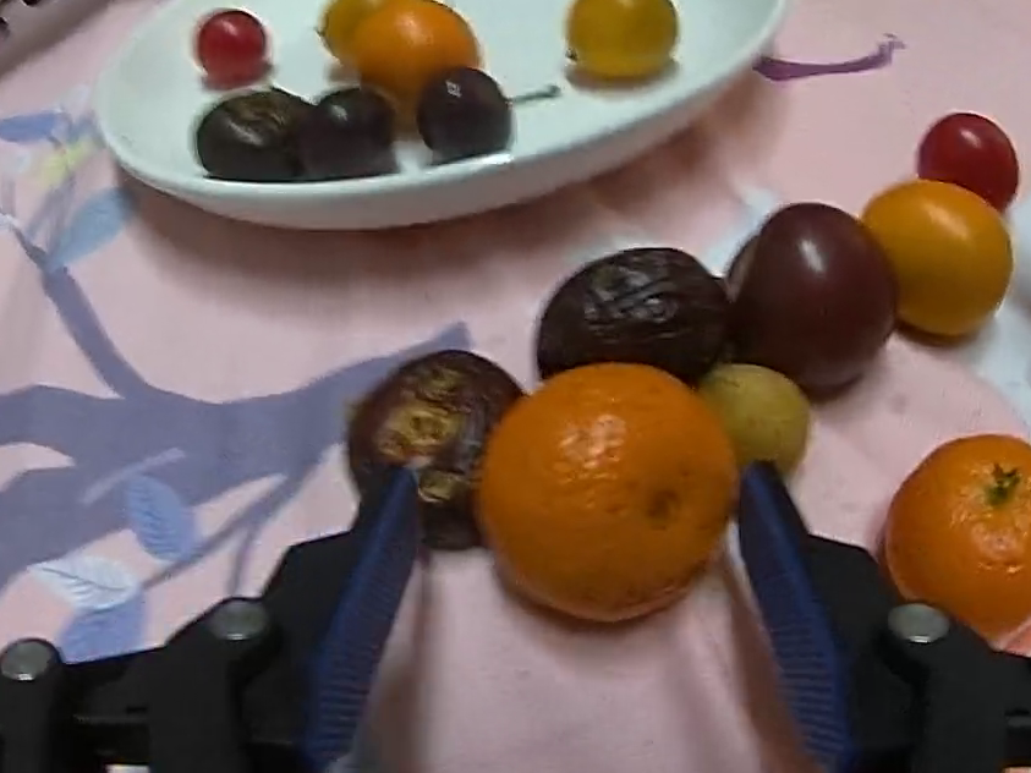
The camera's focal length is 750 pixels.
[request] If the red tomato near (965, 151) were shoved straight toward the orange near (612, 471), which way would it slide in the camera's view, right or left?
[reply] Left
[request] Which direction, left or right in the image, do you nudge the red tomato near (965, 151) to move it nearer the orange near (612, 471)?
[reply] Left
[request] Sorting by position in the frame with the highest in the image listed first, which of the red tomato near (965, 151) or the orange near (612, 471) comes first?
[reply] The red tomato
